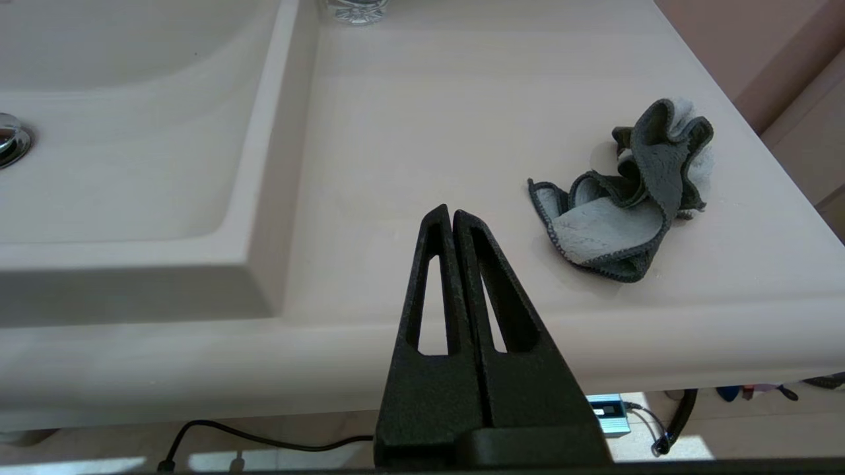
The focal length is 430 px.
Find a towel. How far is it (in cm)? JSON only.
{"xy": [627, 198], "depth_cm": 26.9}
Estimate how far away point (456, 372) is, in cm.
7.7
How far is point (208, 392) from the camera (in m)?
0.229
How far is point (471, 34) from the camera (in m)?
0.428
